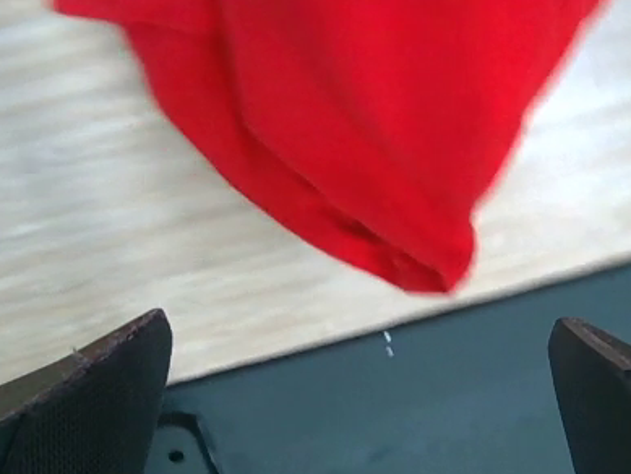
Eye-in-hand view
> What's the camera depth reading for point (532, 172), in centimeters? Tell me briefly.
The range from the camera to point (532, 172) is 24.1 cm.
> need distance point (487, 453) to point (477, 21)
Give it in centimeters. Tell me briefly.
The Euclidean distance from point (487, 453) to point (477, 21) measures 18.5 cm.
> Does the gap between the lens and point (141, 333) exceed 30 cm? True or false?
false
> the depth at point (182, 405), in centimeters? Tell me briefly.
Measured from the camera, point (182, 405) is 26.4 cm away.
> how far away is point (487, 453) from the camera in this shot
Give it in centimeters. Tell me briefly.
Point (487, 453) has a depth from the camera of 28.0 cm.
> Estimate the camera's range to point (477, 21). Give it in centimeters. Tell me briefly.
Looking through the camera, point (477, 21) is about 21.4 cm away.
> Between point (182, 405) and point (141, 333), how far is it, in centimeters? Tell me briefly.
Between point (141, 333) and point (182, 405), the distance is 13.4 cm.
